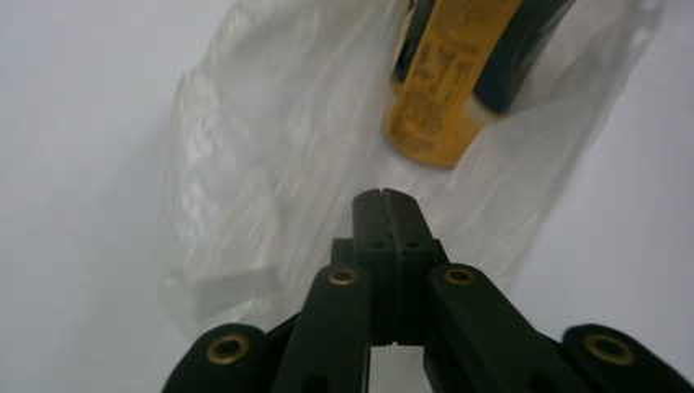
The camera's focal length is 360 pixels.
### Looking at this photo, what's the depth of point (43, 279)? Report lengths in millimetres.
140 millimetres

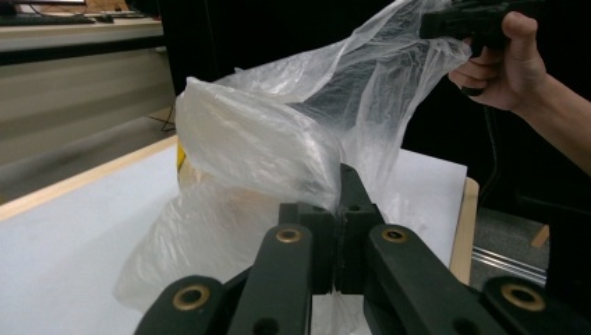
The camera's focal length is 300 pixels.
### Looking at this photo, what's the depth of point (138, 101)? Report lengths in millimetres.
1800 millimetres

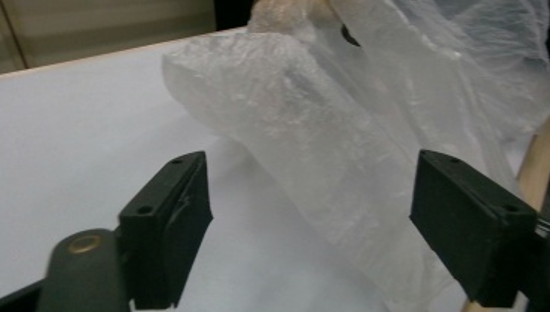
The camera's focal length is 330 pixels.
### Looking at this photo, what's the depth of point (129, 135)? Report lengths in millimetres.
309 millimetres

